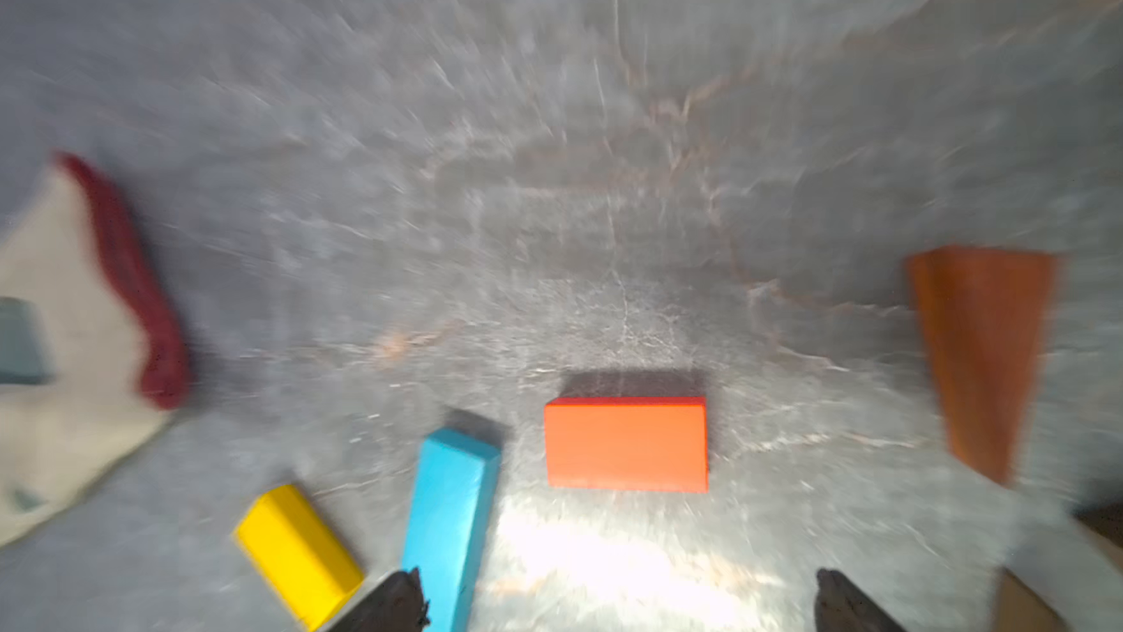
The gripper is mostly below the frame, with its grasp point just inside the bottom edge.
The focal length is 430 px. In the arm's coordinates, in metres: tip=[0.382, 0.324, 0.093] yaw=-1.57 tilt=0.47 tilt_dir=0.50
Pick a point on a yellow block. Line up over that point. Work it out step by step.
Yellow block: at (295, 551)
Where the gripper would land: (650, 498)
Gap right in the image ≈ -0.162 m
Gap up in the image ≈ -0.038 m
Image right, in the arm's axes = (cos(yaw), sin(yaw)) = (cos(-1.57), sin(-1.57)) = (0.001, -1.000)
Image up, in the arm's axes = (-sin(yaw), cos(yaw)) = (1.000, 0.001)
Move = gap right · image right + gap up · image up = -0.162 · (0.001, -1.000) + (-0.038) · (1.000, 0.001) = (-0.038, 0.162) m
Goal = tip + move = (0.382, 0.324) + (-0.038, 0.162) = (0.344, 0.486) m
Length of the move = √((-0.038)² + 0.162²) = 0.166 m
Lined up already (within 0.02 m)? 0.166 ≥ 0.02, so no
